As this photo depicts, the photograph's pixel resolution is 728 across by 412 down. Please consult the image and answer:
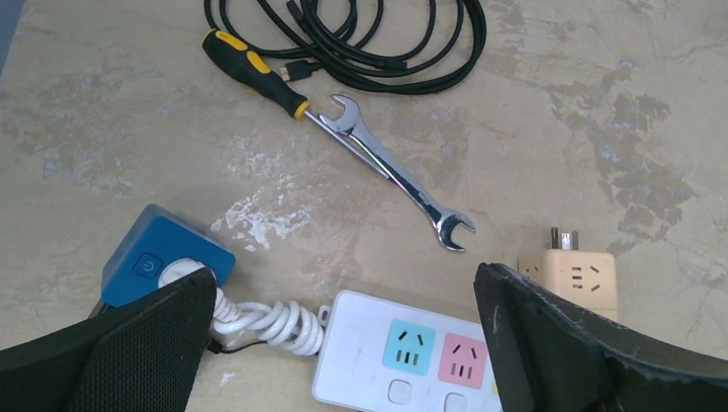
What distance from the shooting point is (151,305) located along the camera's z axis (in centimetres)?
10.4

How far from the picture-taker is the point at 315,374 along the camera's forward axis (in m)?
0.307

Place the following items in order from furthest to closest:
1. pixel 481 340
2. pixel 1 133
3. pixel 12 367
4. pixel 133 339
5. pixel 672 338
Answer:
pixel 672 338 > pixel 1 133 > pixel 481 340 > pixel 133 339 > pixel 12 367

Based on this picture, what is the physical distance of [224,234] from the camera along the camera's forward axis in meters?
0.349

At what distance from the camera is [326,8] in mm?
398

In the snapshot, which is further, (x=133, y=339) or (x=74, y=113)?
(x=74, y=113)

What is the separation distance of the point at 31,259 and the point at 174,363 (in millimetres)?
297

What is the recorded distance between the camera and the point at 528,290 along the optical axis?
116mm

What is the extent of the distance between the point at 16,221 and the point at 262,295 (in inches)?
7.65

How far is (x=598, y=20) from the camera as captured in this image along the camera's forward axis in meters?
0.431

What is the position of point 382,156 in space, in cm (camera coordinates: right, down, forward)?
(1.6, -4.2, 37.2)

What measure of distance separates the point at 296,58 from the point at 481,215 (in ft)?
0.699

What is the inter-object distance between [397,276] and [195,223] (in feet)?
0.550

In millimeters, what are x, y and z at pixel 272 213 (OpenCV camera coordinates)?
(-74, 6, 357)

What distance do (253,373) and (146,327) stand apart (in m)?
0.255

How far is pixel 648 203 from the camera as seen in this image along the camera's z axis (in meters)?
0.394

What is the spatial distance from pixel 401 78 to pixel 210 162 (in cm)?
18.2

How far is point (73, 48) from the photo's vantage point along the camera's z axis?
1.207ft

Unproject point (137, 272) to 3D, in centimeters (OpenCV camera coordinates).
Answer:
(-13.3, 3.9, 25.8)

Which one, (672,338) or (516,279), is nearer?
(516,279)

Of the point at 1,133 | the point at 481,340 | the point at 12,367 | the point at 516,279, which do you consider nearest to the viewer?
the point at 12,367

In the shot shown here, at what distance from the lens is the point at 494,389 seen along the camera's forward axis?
31.5cm

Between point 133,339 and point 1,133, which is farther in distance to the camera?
point 1,133
